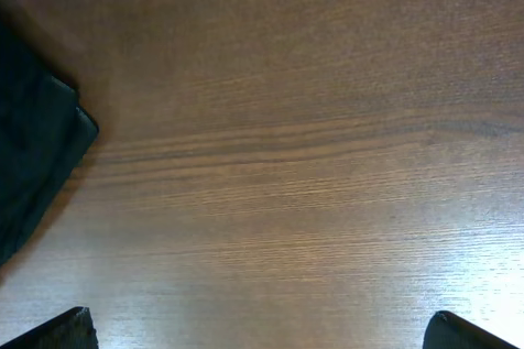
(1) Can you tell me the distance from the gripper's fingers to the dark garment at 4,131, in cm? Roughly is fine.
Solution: 35
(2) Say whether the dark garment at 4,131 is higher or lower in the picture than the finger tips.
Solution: higher
